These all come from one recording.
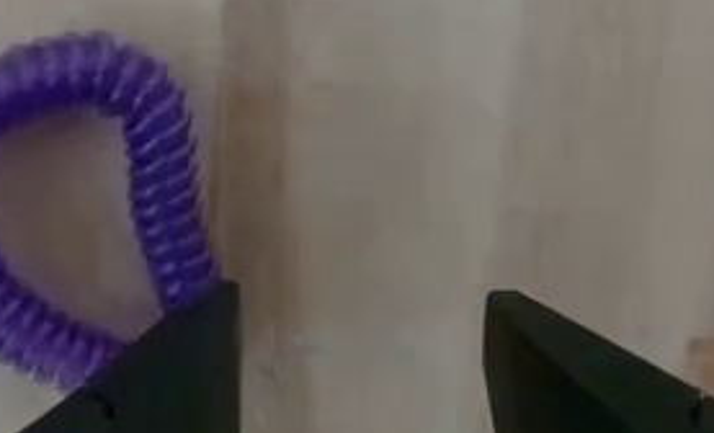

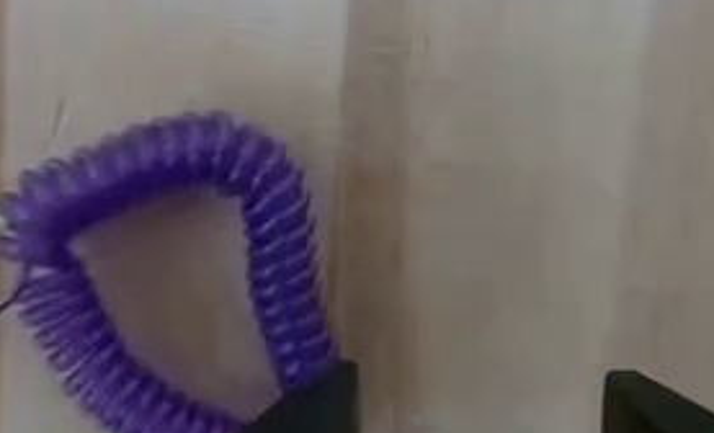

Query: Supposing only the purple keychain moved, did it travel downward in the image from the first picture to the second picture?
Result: Yes
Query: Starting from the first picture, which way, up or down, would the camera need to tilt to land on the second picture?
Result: Up
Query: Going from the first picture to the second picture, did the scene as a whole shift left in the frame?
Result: No
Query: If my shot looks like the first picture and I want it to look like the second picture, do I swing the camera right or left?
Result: Left
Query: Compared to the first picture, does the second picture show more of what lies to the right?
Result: No
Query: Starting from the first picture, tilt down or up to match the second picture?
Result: Up
